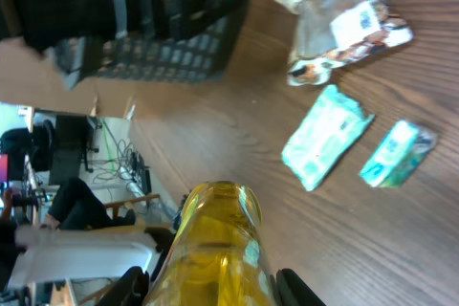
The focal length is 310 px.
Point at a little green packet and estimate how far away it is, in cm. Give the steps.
Position in the image: (335, 123)
Edge pixels: (294, 172), (352, 100)
Apparent size = √((352 − 294)² + (172 − 100)²) = 92 px
True size ≈ 12.3 cm
Depth = focal length × true size ÷ apparent size = 310 × 12.3 ÷ 92 = 41.4 cm
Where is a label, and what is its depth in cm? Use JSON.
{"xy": [354, 24], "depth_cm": 36.7}
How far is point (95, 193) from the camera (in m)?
3.541
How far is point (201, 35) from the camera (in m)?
0.527
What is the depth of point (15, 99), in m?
0.786
